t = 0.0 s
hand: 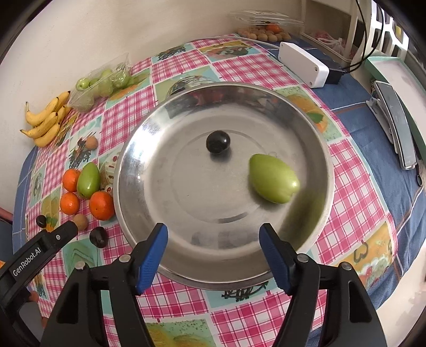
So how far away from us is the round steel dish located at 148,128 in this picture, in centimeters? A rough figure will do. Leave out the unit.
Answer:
19
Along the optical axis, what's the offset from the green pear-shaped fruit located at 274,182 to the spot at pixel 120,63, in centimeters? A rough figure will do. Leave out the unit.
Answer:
15
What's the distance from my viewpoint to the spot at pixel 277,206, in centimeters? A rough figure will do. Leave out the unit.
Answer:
16
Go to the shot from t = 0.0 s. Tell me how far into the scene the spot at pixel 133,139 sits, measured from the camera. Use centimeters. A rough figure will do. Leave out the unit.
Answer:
18
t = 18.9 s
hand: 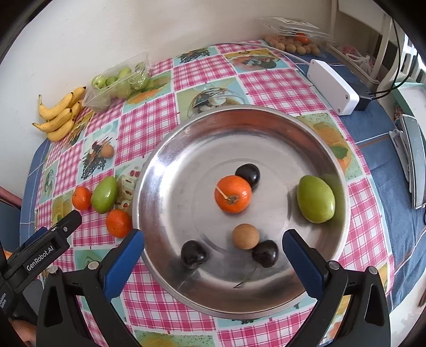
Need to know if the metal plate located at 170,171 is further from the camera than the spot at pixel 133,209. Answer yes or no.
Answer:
yes
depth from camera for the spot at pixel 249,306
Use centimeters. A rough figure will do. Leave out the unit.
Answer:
12
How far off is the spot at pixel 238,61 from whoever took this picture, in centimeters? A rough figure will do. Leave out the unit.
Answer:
28
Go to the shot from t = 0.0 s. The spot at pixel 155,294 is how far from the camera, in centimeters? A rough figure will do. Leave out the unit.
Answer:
14
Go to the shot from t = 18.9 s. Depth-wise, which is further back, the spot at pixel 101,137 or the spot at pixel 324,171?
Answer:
spot at pixel 101,137
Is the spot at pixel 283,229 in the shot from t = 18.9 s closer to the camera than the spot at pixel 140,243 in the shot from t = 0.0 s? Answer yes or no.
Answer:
no
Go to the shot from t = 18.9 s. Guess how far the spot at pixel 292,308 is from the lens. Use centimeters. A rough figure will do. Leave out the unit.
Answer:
12
